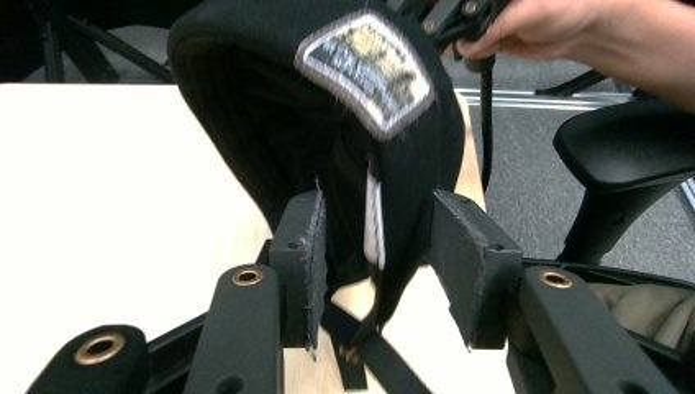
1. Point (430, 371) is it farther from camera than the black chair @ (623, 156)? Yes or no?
no
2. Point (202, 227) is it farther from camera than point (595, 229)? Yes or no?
no
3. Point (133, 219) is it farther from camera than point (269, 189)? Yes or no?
yes
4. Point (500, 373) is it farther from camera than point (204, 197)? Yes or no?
no
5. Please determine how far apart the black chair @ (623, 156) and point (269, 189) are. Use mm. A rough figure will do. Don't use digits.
three hundred forty-four millimetres
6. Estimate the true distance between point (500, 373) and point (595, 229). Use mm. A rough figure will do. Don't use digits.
three hundred fourteen millimetres
